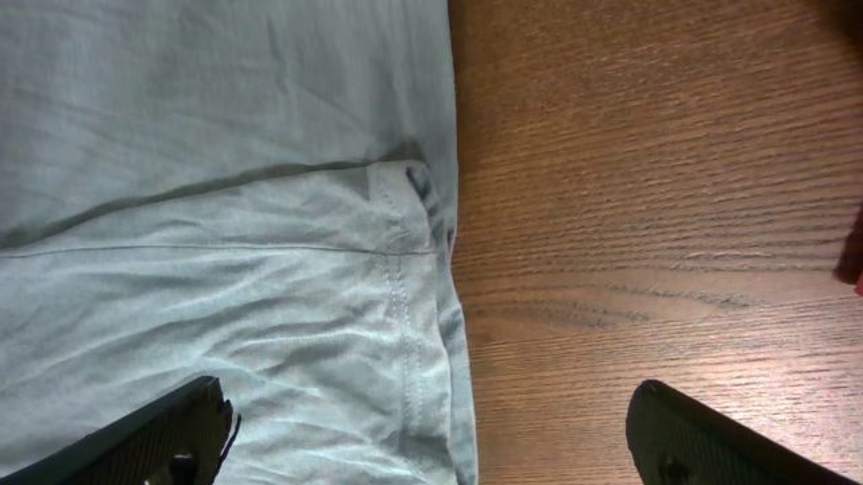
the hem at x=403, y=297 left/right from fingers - 0.4 inches left.
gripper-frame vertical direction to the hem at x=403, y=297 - Down.
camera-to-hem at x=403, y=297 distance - 7.1 inches.
